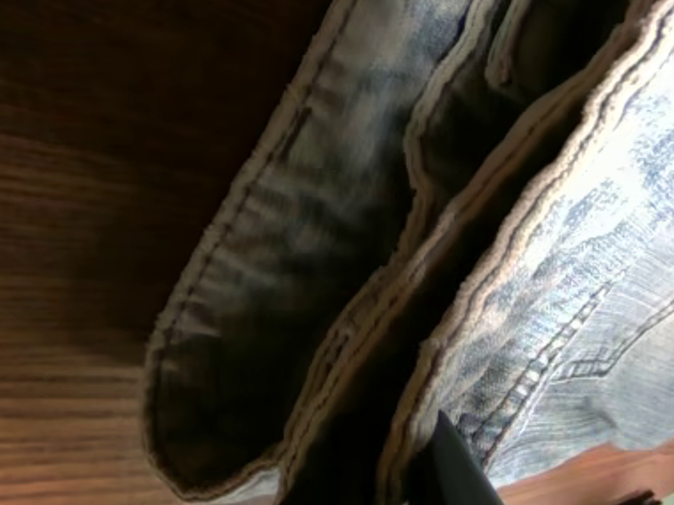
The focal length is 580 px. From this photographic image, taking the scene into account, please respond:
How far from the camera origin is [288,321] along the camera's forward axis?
141mm

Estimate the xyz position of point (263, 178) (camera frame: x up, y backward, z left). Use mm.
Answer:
(15, -115, 14)

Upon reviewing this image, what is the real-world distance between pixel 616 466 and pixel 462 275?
1.546 ft

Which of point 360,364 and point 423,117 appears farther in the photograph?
point 423,117

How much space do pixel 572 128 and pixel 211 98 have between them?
6.0 cm

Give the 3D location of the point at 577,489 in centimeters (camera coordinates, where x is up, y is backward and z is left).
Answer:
(-18.8, -44.0, -19.0)

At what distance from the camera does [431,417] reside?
0.081m

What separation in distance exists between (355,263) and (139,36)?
0.070m

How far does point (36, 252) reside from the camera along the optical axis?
0.346 feet

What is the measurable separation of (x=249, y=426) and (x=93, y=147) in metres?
0.079

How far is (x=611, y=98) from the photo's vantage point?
0.080 meters

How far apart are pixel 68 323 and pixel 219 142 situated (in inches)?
1.85

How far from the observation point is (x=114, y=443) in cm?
14.9

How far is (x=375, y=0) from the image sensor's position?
0.330 ft

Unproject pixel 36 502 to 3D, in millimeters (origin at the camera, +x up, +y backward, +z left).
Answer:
(-61, -150, 73)

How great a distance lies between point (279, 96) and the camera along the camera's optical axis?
10.6 centimetres

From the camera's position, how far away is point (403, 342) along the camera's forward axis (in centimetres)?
8.5

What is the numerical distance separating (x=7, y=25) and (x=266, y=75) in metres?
0.038

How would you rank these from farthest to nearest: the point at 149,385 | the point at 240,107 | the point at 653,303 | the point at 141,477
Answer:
1. the point at 653,303
2. the point at 141,477
3. the point at 149,385
4. the point at 240,107

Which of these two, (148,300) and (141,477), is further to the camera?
(141,477)

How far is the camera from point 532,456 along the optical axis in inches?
10.47

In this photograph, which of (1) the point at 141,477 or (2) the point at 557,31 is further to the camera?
(1) the point at 141,477

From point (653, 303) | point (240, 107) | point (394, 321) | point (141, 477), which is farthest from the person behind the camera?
point (653, 303)
